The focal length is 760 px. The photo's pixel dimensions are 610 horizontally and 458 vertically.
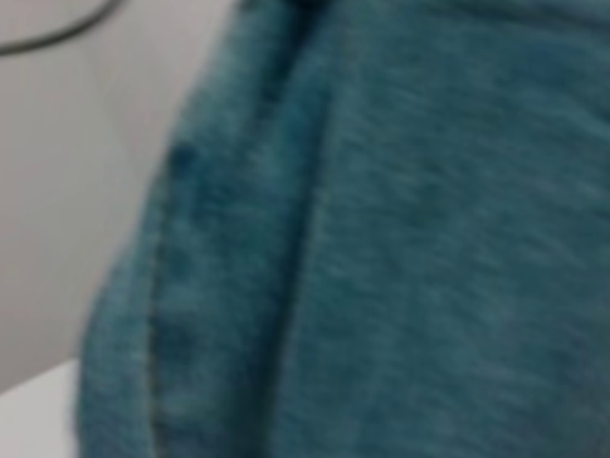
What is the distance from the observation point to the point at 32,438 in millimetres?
544

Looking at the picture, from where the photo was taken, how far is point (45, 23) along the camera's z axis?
0.882 m

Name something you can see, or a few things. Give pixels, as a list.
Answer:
- denim shorts (442, 233)

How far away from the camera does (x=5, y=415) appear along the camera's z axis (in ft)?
1.938

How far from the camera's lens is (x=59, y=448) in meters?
0.520
